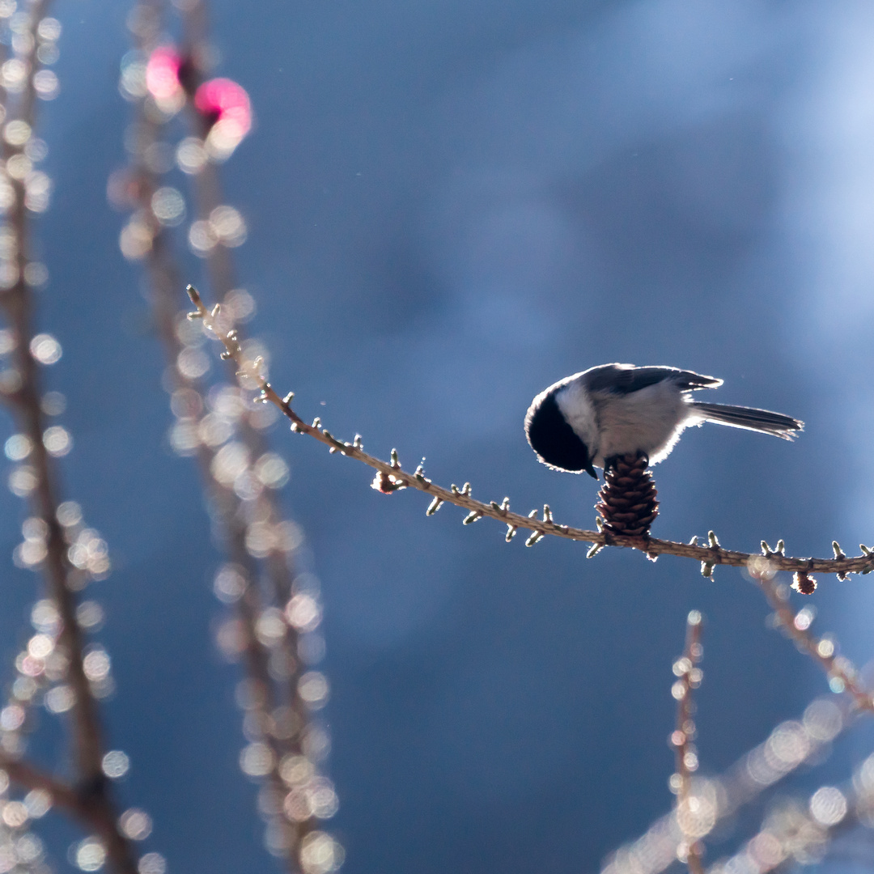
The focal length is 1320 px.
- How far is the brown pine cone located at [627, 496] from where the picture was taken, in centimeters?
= 47.4
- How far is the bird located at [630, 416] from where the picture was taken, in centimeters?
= 59.0
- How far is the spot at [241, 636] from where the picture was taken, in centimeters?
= 34.6
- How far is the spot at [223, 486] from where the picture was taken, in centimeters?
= 35.2
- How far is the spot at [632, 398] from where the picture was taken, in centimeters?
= 59.8
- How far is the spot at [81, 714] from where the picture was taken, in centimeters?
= 30.4
